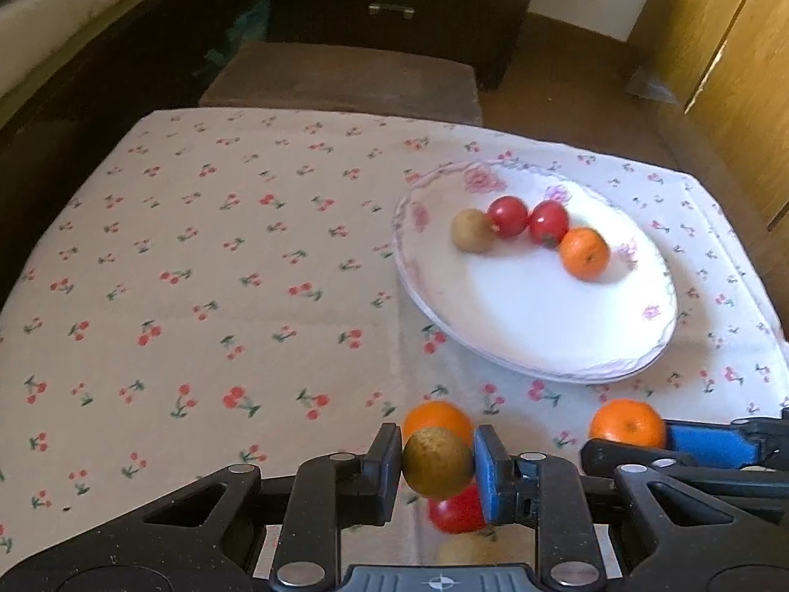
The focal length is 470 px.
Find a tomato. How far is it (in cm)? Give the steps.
Location: (550, 218)
Opposite edges: (530, 216), (568, 230)
Span in the image = √((568 − 530)² + (230 − 216)²) = 40 px
Actual span ≈ 2.7 cm
Depth = focal length × actual span ÷ span in the image = 470 × 2.7 ÷ 40 = 31.7 cm
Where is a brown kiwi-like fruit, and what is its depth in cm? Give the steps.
Location: (471, 230)
Opposite edges: (450, 231), (494, 231)
Span in the image = 494 − 450 = 44 px
Actual span ≈ 2.8 cm
Depth = focal length × actual span ÷ span in the image = 470 × 2.8 ÷ 44 = 29.9 cm
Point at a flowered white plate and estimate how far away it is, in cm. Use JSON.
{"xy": [512, 303], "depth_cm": 28.2}
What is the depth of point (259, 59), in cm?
42.1
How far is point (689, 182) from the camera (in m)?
0.436
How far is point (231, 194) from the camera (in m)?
0.299
